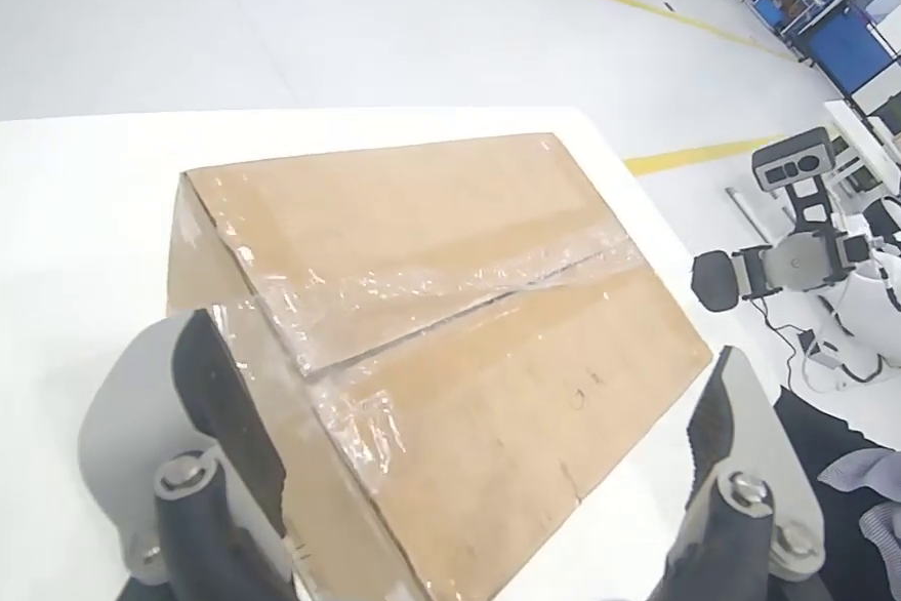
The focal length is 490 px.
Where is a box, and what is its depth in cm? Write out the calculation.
Position in the image: (451, 338)
Opposite edges: (289, 158), (553, 530)
Apparent size = √((553 − 289)² + (530 − 158)²) = 456 px
True size ≈ 23.7 cm
Depth = focal length × true size / apparent size = 490 × 23.7 / 456 = 25.5 cm
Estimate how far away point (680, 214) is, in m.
2.483
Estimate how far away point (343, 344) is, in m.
0.222
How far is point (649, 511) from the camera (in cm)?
50.3
